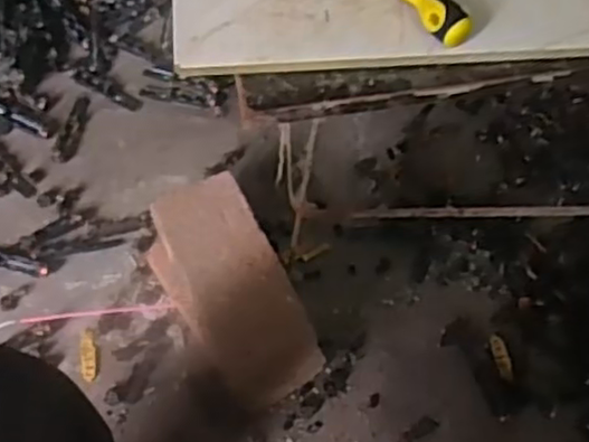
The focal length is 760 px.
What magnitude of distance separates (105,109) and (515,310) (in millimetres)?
548

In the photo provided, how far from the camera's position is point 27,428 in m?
0.364

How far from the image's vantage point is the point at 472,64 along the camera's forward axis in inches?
19.46

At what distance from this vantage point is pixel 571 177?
3.087 ft

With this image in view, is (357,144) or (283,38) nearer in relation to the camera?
(283,38)

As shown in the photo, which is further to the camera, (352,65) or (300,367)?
(300,367)

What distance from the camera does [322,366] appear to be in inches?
31.73

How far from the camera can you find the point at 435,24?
1.556 feet

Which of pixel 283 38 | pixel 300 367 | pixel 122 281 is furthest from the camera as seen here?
pixel 122 281

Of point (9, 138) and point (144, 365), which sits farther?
point (9, 138)

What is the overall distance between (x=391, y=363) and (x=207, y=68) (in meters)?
0.471

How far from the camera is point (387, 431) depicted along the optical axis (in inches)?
31.68

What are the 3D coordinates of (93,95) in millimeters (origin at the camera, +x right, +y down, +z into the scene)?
(-255, -157, 970)

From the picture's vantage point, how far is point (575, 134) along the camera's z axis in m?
0.977

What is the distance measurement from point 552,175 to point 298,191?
0.373m

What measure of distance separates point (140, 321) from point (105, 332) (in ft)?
0.132

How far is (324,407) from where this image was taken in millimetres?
807

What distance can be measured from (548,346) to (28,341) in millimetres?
569

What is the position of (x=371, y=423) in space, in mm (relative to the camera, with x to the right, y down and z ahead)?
(82, 216, 806)

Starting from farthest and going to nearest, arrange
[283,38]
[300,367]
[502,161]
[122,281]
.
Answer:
[502,161]
[122,281]
[300,367]
[283,38]

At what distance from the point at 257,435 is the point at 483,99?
0.505 m

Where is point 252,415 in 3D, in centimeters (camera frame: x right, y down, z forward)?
(-4.4, 20.3, 78.3)

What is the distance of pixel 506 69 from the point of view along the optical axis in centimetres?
49.4
